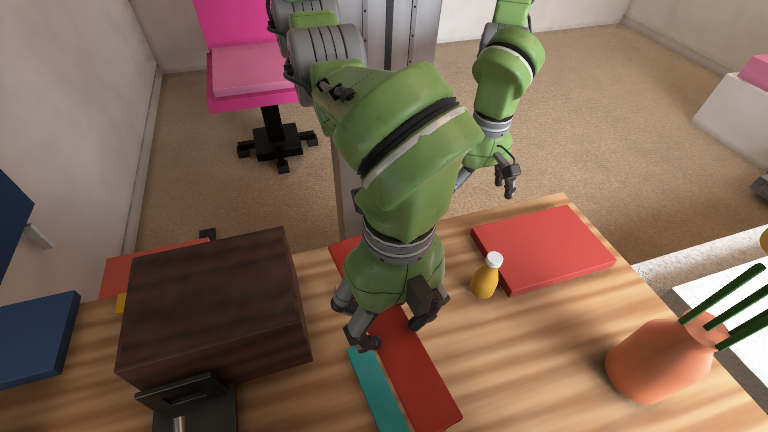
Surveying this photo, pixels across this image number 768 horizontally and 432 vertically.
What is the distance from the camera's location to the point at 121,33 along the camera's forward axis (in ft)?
7.592

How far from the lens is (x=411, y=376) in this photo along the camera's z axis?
1.285 ft

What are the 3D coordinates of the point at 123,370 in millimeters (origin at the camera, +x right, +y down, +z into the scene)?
(-392, 232, 546)

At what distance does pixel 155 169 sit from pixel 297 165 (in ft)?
2.805

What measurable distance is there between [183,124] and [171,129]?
8.6 cm

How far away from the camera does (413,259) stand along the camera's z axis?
0.286m

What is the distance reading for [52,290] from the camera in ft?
3.937

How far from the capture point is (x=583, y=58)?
134.94 inches

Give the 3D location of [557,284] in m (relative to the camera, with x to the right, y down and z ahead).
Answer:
(0.420, 0.166, 0.879)

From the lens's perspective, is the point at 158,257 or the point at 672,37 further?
the point at 672,37

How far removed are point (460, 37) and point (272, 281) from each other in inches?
142.04

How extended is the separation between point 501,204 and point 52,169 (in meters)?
2.054

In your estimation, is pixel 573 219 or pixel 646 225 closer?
pixel 573 219

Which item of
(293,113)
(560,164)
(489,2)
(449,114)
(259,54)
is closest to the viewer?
(449,114)

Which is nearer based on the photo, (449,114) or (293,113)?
(449,114)

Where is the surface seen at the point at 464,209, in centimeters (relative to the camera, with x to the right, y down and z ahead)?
(45.9, -3.7, 207.0)

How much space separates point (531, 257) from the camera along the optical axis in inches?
35.17

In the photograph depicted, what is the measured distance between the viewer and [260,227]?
6.357 ft

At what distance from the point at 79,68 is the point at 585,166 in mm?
2832

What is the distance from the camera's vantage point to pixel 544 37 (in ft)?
12.233

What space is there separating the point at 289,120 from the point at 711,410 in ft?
8.348

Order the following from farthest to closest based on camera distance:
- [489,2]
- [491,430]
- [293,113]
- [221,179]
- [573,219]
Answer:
1. [489,2]
2. [293,113]
3. [221,179]
4. [573,219]
5. [491,430]

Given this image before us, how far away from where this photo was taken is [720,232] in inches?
79.18
